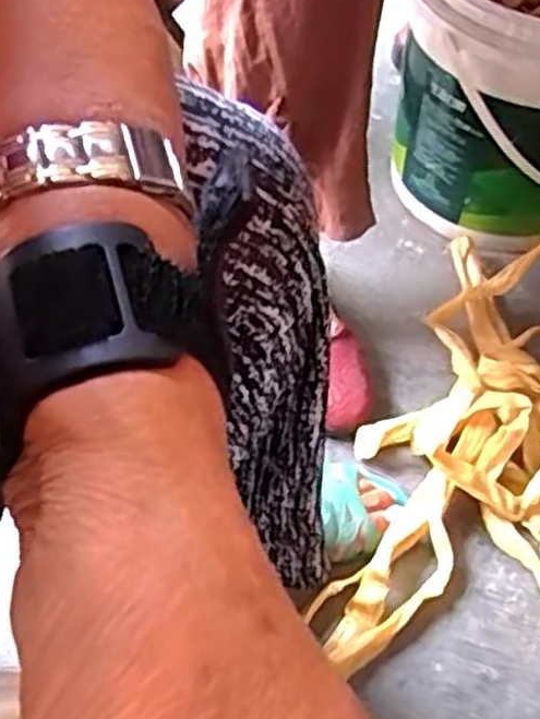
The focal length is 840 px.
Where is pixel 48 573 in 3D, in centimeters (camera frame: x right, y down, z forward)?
(-3.7, 3.6, 14.1)

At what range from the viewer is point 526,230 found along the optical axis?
0.82 m

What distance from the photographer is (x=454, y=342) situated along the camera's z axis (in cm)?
76.4

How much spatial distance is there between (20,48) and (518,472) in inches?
22.72

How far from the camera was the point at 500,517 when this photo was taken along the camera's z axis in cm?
67.3

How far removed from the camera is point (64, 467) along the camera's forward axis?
15.0 centimetres

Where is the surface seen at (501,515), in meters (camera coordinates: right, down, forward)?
(0.190, 0.128, 0.672)

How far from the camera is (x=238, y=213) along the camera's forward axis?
159 mm

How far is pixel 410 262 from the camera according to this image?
0.85 metres

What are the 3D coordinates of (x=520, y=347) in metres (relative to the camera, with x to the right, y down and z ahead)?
(0.231, -0.011, 0.759)

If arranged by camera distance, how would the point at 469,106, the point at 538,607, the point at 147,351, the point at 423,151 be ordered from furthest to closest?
the point at 423,151 > the point at 469,106 > the point at 538,607 > the point at 147,351

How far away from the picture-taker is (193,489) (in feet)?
0.48

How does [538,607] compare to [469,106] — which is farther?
[469,106]

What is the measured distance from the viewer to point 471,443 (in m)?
0.67

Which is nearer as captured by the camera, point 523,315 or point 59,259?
point 59,259

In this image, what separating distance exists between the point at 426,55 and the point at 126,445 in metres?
0.67

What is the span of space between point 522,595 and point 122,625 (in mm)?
586

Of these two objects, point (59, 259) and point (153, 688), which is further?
point (59, 259)

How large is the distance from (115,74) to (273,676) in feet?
0.48

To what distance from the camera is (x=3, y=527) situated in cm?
65.0

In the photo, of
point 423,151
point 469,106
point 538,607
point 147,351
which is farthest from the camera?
point 423,151

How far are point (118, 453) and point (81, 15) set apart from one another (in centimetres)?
12.1

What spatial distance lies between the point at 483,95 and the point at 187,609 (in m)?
0.66
